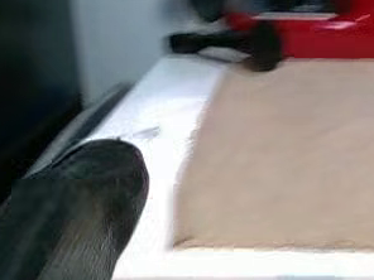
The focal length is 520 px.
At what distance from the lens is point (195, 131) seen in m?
0.31

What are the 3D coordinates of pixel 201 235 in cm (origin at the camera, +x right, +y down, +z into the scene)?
(0.6, 3.7, 20.1)

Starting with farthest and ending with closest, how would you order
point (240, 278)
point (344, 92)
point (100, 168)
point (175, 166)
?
point (344, 92)
point (175, 166)
point (240, 278)
point (100, 168)

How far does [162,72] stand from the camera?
18.27 inches

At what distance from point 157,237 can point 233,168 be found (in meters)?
0.07

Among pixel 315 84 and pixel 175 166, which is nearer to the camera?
pixel 175 166

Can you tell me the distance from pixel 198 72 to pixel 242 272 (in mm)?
294

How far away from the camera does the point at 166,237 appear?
20.2 centimetres

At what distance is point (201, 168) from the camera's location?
0.26 metres

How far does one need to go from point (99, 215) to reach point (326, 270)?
12.0cm

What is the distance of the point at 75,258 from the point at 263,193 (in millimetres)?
163

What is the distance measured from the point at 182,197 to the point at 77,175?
0.15 meters

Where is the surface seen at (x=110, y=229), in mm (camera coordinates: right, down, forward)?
(-13, 15, 90)

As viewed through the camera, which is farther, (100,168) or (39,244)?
(100,168)

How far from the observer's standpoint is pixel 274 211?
214 mm

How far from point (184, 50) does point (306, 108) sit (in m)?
0.21

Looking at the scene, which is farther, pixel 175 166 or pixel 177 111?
pixel 177 111

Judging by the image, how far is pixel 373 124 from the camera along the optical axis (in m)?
0.31

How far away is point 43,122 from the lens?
22.21 inches

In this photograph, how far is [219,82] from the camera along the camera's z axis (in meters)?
0.42

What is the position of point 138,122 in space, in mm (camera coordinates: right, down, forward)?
(-30, -12, 329)

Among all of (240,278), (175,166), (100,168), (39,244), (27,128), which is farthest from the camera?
(27,128)

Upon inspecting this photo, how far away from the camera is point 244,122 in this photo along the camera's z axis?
32.4 cm
